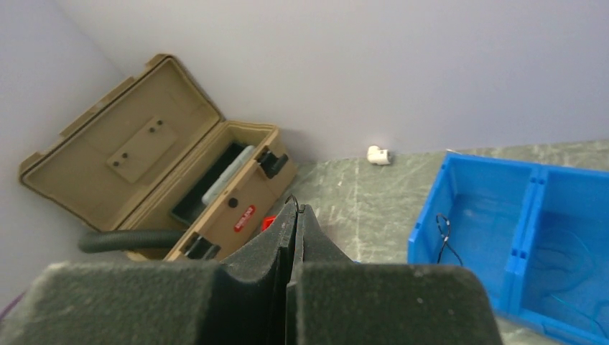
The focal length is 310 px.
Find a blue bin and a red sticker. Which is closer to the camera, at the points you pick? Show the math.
Blue bin: at (482, 188), depth: about 60.3 cm
Red sticker: at (248, 213), depth: about 78.2 cm
Compare the depths: 60.3 < 78.2
Closer to the camera: blue bin
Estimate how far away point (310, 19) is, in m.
0.619
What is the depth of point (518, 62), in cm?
55.4
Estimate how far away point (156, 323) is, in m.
0.029
